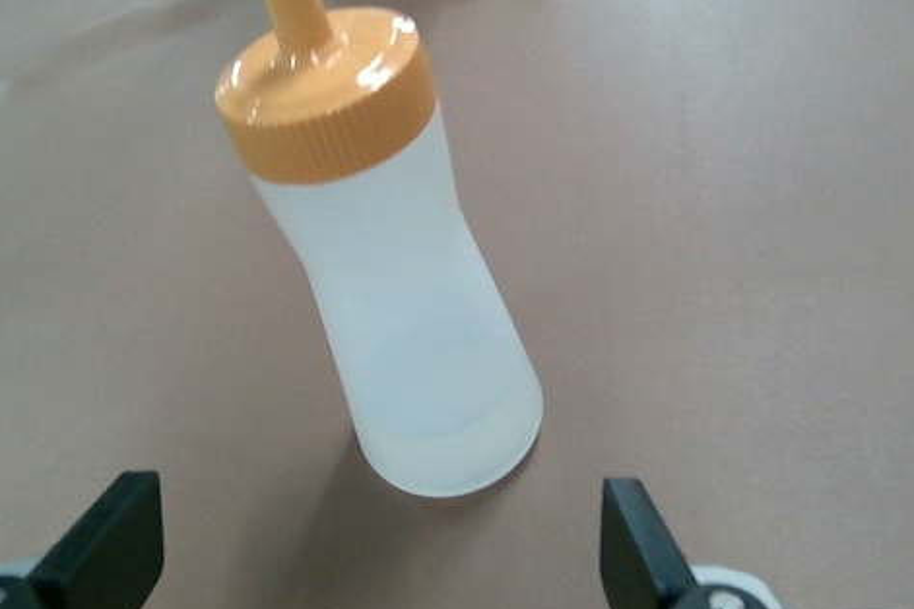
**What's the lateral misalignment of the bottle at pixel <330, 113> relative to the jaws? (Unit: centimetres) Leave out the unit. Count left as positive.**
+1.2

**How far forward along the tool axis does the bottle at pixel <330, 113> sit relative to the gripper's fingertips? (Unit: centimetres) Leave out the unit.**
1.0

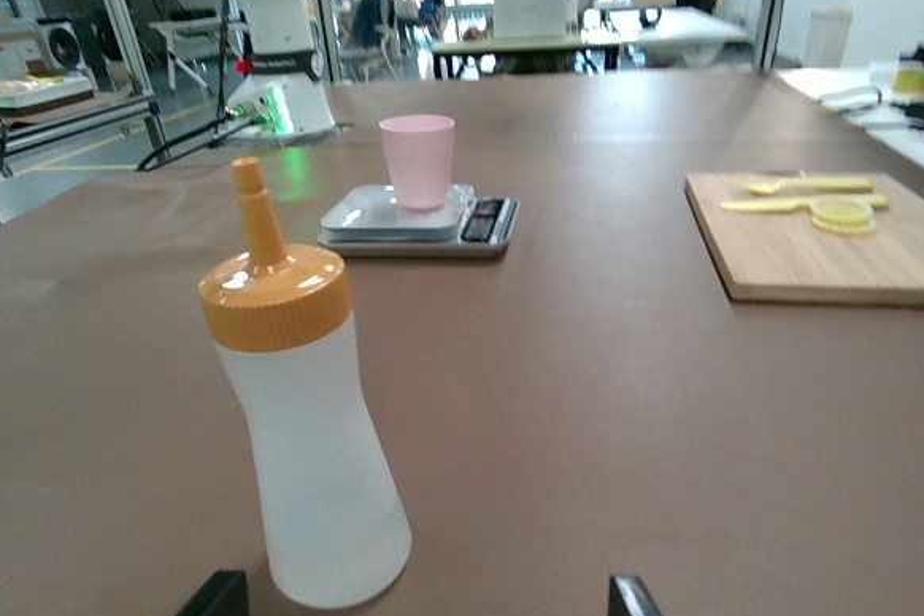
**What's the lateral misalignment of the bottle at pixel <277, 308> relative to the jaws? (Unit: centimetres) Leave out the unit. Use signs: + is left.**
+5.0

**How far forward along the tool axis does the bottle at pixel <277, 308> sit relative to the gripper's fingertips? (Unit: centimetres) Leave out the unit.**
3.5

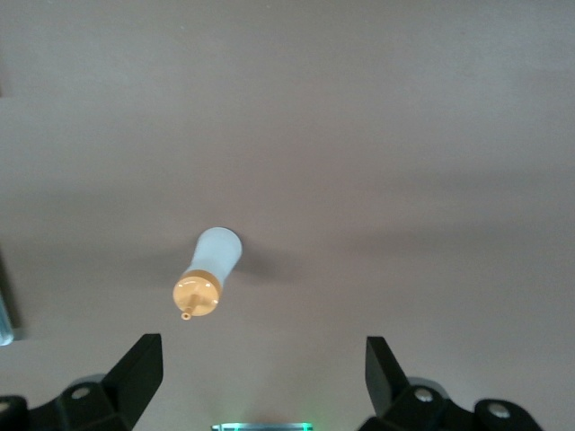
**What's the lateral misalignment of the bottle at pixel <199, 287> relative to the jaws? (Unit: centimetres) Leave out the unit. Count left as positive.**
+9.3

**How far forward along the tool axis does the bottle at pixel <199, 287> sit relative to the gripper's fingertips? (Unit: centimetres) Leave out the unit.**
23.7

